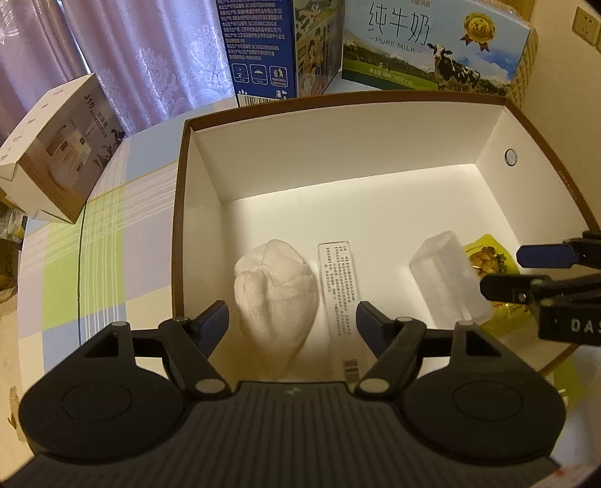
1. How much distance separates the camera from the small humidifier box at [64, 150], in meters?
0.261
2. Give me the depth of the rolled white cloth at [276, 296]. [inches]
7.6
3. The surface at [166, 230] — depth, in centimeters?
29.3
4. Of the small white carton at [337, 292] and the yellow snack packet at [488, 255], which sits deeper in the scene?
yellow snack packet
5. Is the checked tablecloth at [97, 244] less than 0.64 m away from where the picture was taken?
Yes
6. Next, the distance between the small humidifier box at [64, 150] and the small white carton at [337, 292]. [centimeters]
37.1
